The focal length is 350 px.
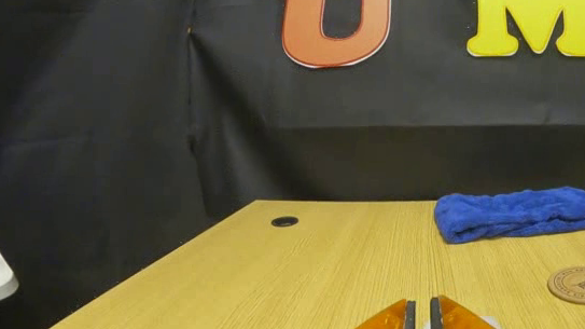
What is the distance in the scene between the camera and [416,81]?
654 millimetres

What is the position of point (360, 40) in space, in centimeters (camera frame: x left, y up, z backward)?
(-13.4, 31.1, -70.9)

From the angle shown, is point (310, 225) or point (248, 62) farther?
point (248, 62)

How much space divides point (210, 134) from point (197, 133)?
0.037 m

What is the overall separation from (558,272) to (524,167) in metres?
0.351

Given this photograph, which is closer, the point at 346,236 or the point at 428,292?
the point at 428,292

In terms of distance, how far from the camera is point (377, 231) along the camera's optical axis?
55.1 cm

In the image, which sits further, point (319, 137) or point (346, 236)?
point (319, 137)

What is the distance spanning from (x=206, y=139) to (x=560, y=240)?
80.6cm

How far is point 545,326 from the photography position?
220 mm

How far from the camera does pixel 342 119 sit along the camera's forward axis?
72.9cm

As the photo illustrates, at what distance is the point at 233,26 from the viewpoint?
821 mm

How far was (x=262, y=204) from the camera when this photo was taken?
794 mm

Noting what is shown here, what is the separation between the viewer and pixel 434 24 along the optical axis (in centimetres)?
62.9

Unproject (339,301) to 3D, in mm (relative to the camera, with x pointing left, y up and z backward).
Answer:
(-42, -171, -353)

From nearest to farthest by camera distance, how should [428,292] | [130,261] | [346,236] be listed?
[428,292], [346,236], [130,261]

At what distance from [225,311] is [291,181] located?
0.485 m

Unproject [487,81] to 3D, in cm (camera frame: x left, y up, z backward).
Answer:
(-37.6, 19.3, -58.4)

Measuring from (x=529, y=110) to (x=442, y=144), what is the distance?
7.76 inches

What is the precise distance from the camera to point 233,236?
602mm

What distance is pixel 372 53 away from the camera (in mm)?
697

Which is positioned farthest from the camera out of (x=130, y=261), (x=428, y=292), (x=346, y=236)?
(x=130, y=261)

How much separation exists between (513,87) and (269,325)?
2.065ft
